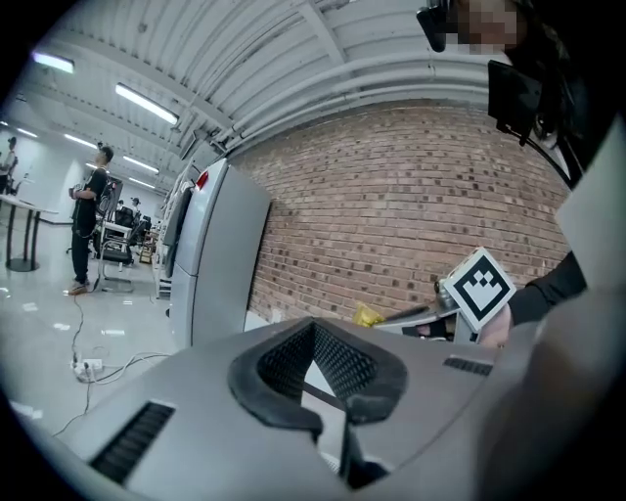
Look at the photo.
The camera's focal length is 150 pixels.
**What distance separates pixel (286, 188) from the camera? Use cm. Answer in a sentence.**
In camera coordinates, pixel (286, 188) has a depth of 136.2 cm.

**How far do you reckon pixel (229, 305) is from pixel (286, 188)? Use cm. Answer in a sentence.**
A string stretched from pixel (229, 305) to pixel (286, 188) would measure 117.7 cm.

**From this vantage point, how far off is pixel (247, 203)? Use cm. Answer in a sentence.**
From the viewpoint of this photo, pixel (247, 203) is 113.1 cm away.

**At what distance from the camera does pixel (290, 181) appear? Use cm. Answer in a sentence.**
From where the picture was taken, pixel (290, 181) is about 135.7 cm away.

